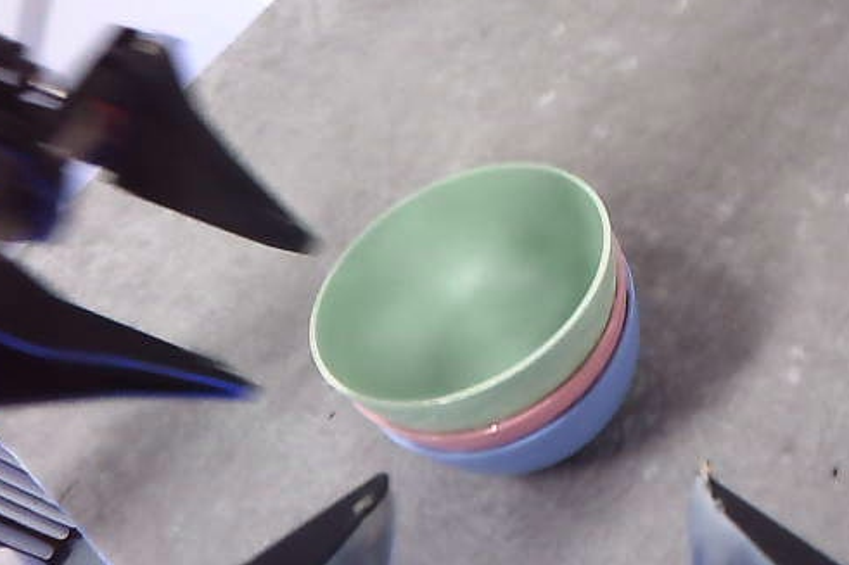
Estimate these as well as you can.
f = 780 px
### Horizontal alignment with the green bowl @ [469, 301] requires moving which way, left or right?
Left.

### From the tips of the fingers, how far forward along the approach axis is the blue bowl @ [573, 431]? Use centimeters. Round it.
21 cm.

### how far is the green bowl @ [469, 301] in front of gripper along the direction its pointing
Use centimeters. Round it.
32 cm.

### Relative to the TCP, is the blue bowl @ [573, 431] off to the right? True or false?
True.

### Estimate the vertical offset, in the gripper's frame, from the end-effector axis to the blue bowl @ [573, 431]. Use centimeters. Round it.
Down by 10 cm.

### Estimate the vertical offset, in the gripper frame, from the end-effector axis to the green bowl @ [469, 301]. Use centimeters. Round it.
Down by 7 cm.

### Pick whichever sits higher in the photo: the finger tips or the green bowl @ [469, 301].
The green bowl @ [469, 301].

